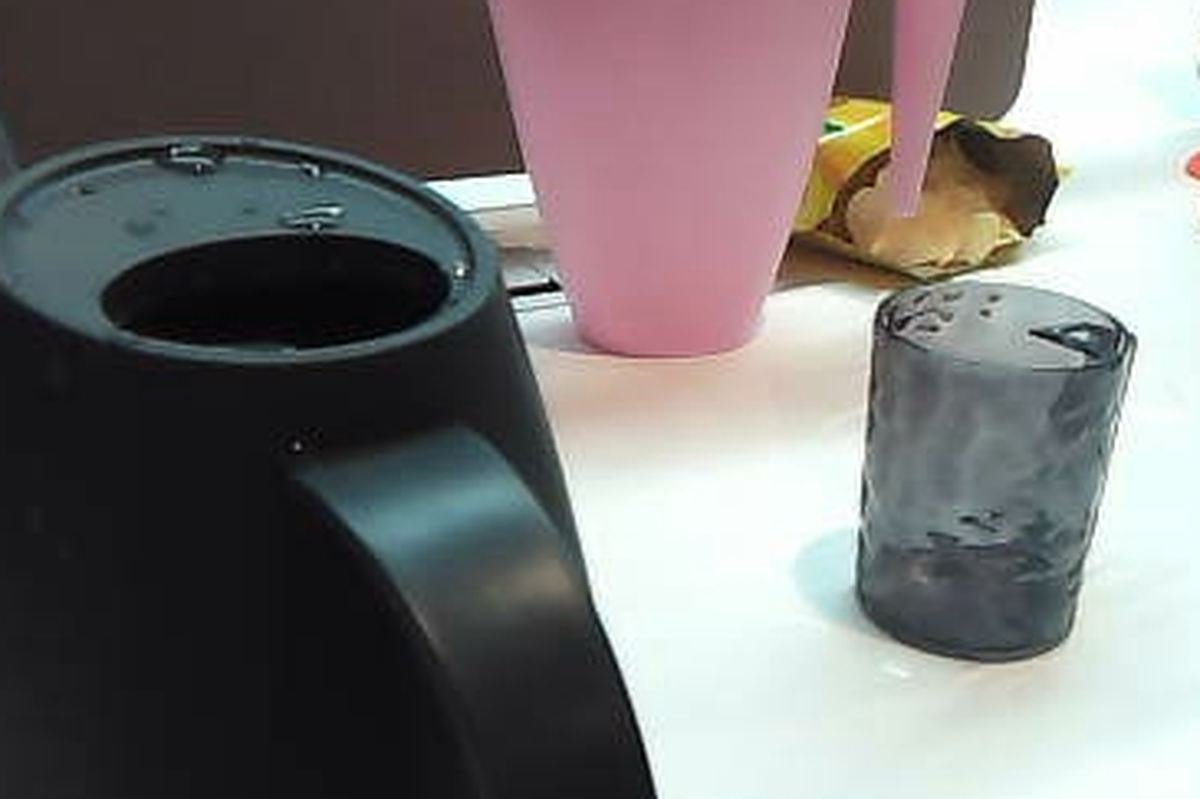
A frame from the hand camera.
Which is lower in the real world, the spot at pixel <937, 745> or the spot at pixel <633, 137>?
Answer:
The spot at pixel <937, 745>
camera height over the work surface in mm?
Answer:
249 mm
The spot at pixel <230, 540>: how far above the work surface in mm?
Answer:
140 mm
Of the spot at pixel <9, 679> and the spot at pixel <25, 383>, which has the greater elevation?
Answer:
The spot at pixel <25, 383>
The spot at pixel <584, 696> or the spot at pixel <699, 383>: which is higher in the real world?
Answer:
The spot at pixel <584, 696>
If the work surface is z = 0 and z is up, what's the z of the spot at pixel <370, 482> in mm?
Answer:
150 mm
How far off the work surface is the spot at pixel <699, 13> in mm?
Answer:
150 mm
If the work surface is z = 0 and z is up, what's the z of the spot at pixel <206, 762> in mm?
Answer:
107 mm
